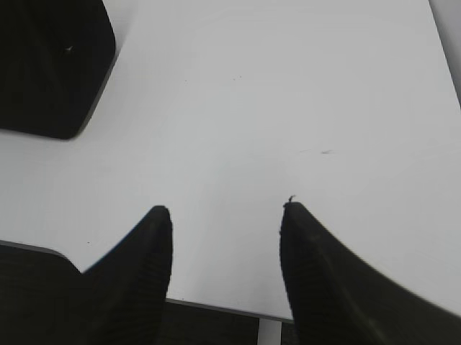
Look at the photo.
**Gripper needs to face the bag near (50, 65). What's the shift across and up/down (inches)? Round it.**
6 inches left / 1 inch up

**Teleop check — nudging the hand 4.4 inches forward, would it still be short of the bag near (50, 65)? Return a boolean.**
true

